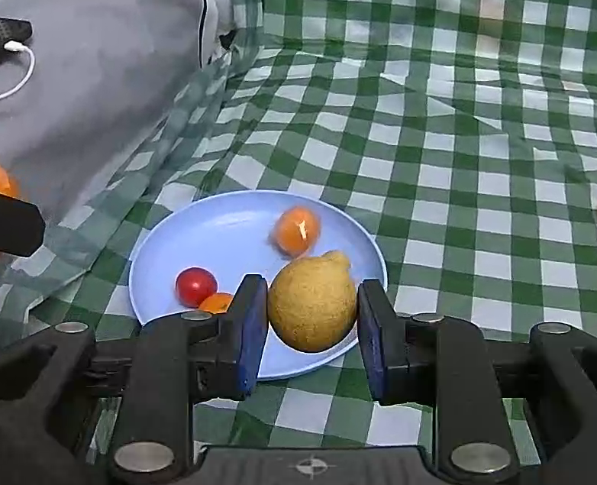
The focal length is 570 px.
pixel (297,103) distance from viewpoint:
657 mm
pixel (152,41) to pixel (530,210) dist:
437 mm
pixel (240,184) z-depth:
541 mm
spatial distance pixel (297,103) to pixel (496,155):
238 mm
distance camera to pixel (143,117):
599 mm
lens-to-pixel (496,155) distance:
588 mm
pixel (319,156) distance to camera:
585 mm
camera range to pixel (530,210):
526 mm
